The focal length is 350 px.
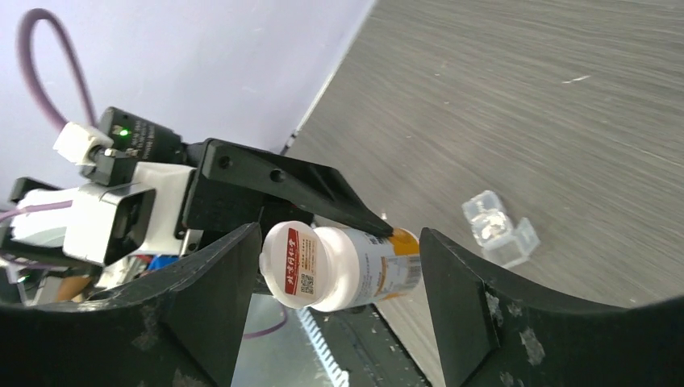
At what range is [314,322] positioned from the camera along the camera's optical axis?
1.853 ft

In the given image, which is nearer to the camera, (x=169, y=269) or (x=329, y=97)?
(x=169, y=269)

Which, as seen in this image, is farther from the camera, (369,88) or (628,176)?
(369,88)

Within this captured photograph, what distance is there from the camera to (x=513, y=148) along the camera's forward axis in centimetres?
41.5

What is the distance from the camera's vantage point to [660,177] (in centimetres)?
31.3

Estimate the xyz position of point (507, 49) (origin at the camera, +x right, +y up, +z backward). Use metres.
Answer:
(0.214, 0.190, -0.453)

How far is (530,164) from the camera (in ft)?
1.300

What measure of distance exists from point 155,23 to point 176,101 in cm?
14.0

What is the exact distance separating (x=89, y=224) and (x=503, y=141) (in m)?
0.418

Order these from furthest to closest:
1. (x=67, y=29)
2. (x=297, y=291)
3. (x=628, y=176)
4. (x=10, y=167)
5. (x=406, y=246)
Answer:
1. (x=10, y=167)
2. (x=67, y=29)
3. (x=628, y=176)
4. (x=406, y=246)
5. (x=297, y=291)

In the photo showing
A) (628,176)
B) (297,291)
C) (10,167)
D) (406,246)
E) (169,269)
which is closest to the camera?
(169,269)

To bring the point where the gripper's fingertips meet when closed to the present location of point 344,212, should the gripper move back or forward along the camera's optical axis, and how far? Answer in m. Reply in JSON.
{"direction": "forward", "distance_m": 0.071}

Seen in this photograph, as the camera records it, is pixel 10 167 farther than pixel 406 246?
Yes

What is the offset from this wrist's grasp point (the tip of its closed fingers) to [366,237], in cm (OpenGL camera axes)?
(1.7, -0.9, -6.3)

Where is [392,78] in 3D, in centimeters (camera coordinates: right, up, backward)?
(8.2, 19.7, -59.1)

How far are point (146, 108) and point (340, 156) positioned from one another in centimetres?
38.5

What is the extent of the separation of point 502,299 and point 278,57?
2.441ft

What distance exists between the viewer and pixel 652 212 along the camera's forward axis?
12.22 inches

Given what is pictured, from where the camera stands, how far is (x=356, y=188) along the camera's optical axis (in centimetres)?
58.7

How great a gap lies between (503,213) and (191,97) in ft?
1.995

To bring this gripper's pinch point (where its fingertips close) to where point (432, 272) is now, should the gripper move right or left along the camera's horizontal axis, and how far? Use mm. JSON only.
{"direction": "right", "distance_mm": 36}

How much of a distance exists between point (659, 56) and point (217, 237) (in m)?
0.439

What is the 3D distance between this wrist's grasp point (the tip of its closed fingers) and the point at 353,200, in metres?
0.104

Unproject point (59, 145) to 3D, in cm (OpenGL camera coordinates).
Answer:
(-15.7, 2.7, -19.0)

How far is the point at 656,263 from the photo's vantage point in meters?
0.300

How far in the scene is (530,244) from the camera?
0.336 metres

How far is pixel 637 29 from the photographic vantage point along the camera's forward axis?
35.5 centimetres
